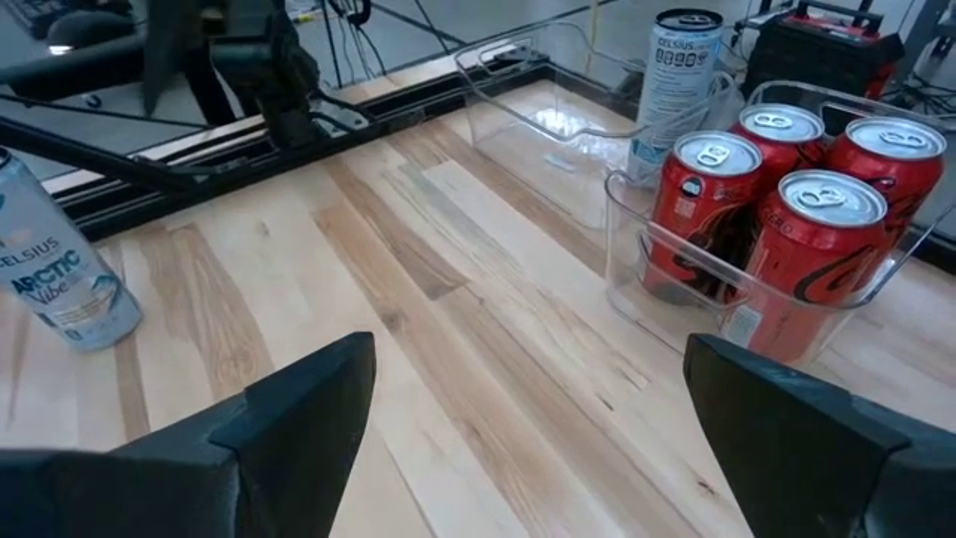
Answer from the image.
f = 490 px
tool tip to the red soda can seen at (888, 151), distance please
Use millimetres. No need to be exact.
Answer: around 327 mm
